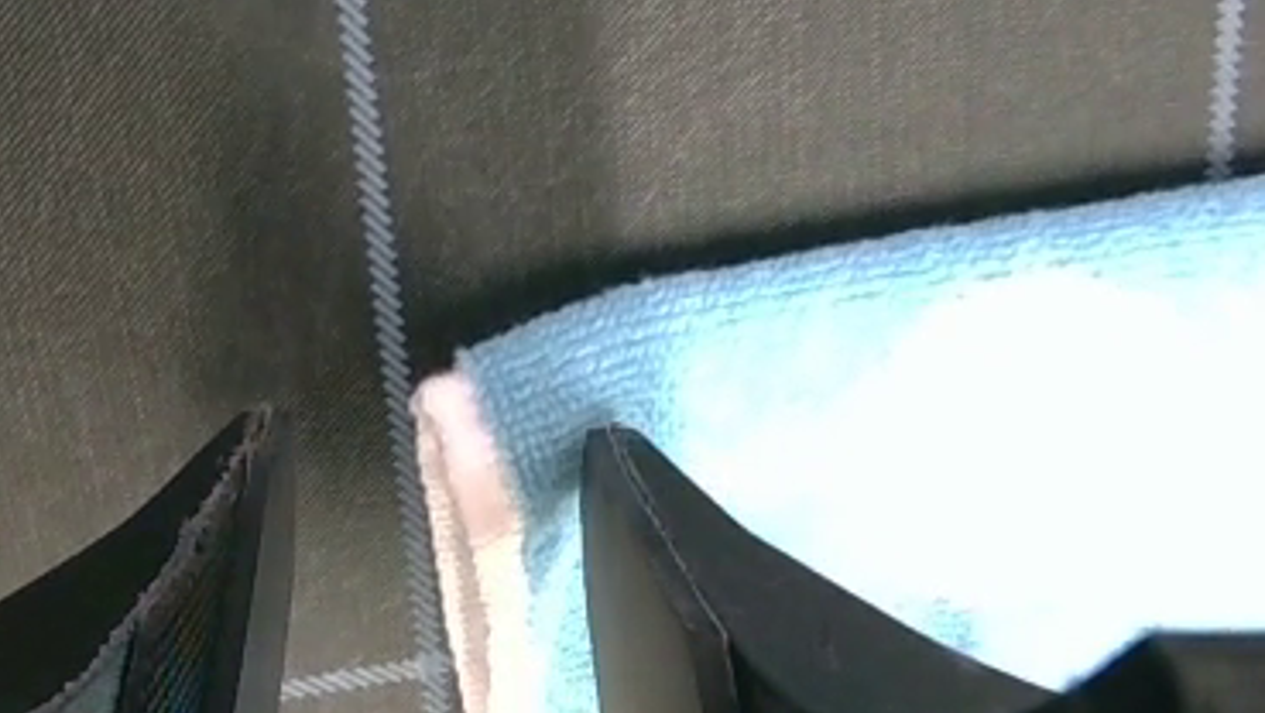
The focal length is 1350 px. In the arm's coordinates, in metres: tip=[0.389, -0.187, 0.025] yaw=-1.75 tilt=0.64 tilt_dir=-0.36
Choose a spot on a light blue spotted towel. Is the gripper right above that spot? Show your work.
Light blue spotted towel: at (1259, 402)
Where the gripper would land: (434, 452)
Offset right in the image ≈ 0.102 m
Offset up in the image ≈ 0.001 m
Image right, in the arm's axes = (cos(yaw), sin(yaw)) = (cos(-1.75), sin(-1.75)) = (-0.178, -0.984)
Image up, in the arm's axes = (-sin(yaw), cos(yaw)) = (0.984, -0.178)
Move = offset right × image right + offset up × image up = 0.102 × (-0.178, -0.984) + 0.001 × (0.984, -0.178) = (-0.017, -0.101) m
Target = tip + move = (0.389, -0.187) + (-0.017, -0.101) = (0.372, -0.288) m
Distance to move = √((-0.017)² + (-0.101)²) = 0.102 m
Lined up (within 0.02 m)? 0.102 ≥ 0.02, so no
